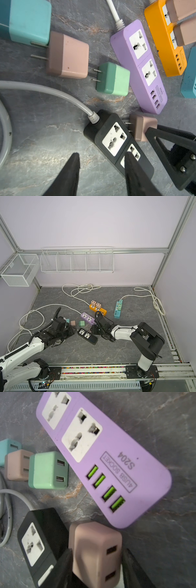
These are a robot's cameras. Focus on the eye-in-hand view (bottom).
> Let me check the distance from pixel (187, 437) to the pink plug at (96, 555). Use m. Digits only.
0.104
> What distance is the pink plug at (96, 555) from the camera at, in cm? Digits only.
8.3
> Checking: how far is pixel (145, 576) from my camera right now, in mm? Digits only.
66
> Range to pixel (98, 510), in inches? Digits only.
4.9
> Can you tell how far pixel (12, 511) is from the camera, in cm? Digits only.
22.5
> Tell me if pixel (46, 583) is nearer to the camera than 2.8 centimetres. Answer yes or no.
No
